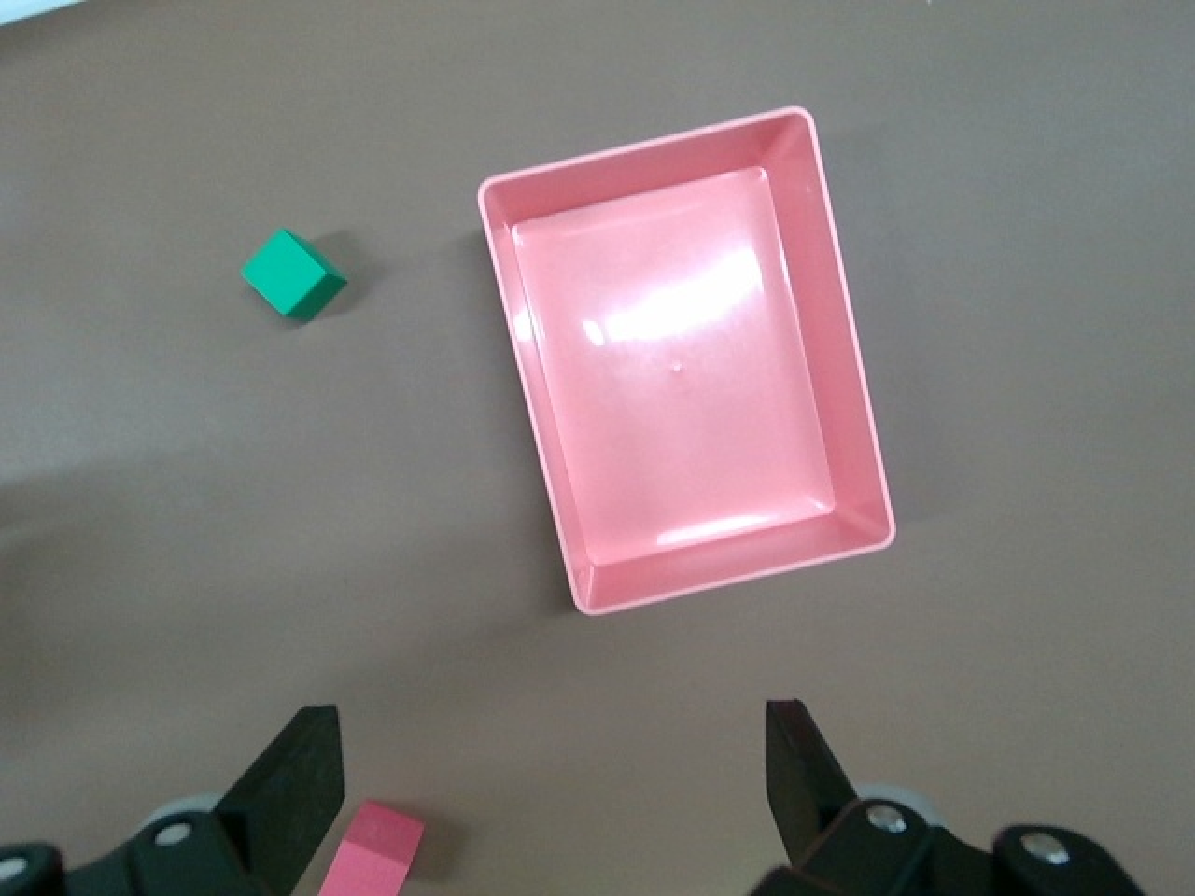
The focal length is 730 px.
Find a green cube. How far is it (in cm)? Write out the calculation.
Location: (292, 277)
Edges: (269, 303), (317, 250)
Size in pixels = √((317 − 269)² + (303 − 250)²) = 72 px
Real size ≈ 5.5 cm
Distance = focal length × real size ÷ size in pixels = 730 × 5.5 ÷ 72 = 55.8 cm
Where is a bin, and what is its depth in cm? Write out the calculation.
Location: (850, 402)
Edges: (641, 144), (743, 578)
Size in pixels = √((743 − 641)² + (578 − 144)²) = 446 px
Real size ≈ 32.8 cm
Distance = focal length × real size ÷ size in pixels = 730 × 32.8 ÷ 446 = 53.7 cm
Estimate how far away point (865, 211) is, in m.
0.602
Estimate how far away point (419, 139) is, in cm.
59.5
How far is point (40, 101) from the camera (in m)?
0.589
